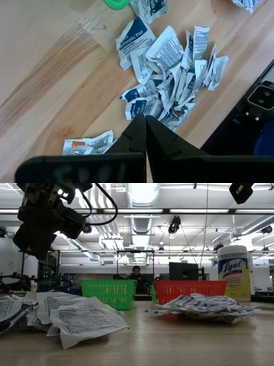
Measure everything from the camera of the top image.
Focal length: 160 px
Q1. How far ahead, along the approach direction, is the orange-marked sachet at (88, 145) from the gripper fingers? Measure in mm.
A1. 70 mm.

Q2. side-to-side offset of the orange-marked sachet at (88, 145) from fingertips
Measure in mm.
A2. 62 mm left.

